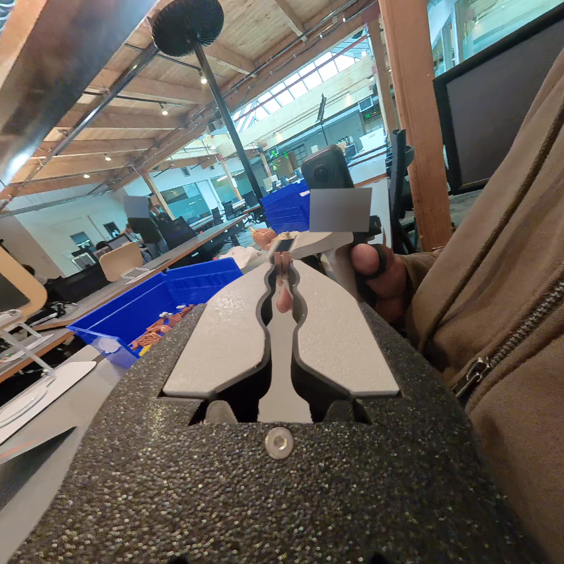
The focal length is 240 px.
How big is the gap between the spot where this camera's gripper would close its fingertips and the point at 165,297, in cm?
54.4

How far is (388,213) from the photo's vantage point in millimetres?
913

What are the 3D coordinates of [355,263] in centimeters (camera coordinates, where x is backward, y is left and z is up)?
(-17.9, -5.5, 1.4)

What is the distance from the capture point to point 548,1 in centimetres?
238.2

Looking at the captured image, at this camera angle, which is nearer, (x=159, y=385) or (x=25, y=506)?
(x=159, y=385)

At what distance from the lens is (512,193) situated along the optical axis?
0.145 metres

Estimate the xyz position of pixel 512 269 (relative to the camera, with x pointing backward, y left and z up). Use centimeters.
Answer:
(-12.0, -11.7, 0.6)

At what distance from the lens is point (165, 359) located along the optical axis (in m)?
0.072

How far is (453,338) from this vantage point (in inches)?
5.76

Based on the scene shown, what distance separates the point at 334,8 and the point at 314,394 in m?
6.942

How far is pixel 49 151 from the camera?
4.725 meters

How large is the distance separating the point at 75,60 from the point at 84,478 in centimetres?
334.7

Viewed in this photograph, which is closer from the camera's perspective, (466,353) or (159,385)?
(159,385)

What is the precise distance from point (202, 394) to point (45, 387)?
2.121 ft

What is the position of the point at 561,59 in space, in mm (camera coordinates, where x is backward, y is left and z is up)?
(-160, -189, 151)

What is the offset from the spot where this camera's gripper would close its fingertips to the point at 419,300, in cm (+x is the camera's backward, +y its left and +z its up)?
(-4.9, -11.3, -2.5)

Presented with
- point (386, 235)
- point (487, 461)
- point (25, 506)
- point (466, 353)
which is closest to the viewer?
point (487, 461)

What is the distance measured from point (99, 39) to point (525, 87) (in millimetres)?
2872

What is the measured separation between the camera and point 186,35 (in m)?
1.302

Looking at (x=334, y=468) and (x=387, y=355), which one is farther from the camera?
(x=387, y=355)

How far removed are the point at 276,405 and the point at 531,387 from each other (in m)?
0.196

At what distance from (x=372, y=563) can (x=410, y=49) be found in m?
1.804

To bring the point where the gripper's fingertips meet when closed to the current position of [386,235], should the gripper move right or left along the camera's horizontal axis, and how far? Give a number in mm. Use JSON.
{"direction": "right", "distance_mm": 321}

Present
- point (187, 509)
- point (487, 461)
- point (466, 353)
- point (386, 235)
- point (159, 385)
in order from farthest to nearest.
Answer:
1. point (386, 235)
2. point (466, 353)
3. point (487, 461)
4. point (159, 385)
5. point (187, 509)

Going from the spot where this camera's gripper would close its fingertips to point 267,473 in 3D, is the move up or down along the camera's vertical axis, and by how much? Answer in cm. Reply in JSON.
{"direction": "down", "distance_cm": 4.6}

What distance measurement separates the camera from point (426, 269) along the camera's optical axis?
24.3 cm

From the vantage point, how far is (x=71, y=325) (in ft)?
1.505
